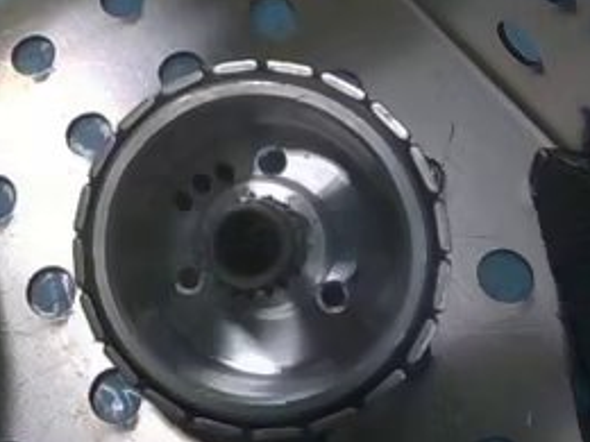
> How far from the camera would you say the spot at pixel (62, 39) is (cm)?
Approximately 11.5 cm.
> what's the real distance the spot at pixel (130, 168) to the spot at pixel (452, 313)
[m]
Approximately 0.041 m.
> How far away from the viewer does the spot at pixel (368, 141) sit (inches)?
Approximately 3.7 in.
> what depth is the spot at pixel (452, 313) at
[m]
Approximately 0.107 m.
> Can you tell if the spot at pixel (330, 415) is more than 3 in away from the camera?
Yep.
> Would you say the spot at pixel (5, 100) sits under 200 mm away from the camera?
Yep.
